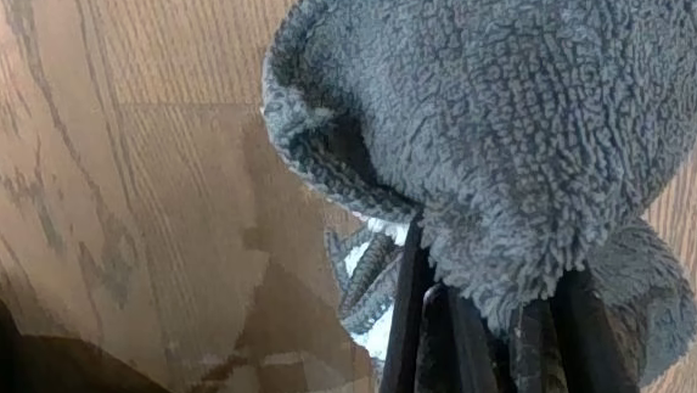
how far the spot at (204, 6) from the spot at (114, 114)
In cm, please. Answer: About 8.8 cm.
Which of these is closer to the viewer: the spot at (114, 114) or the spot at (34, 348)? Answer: The spot at (114, 114).
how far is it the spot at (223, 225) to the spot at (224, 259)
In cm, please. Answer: About 2.5 cm.
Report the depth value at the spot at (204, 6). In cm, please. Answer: About 44.3 cm.
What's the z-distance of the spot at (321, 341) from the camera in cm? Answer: About 53.1 cm.
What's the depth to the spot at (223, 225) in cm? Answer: About 50.2 cm.
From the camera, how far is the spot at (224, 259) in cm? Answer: About 51.3 cm.
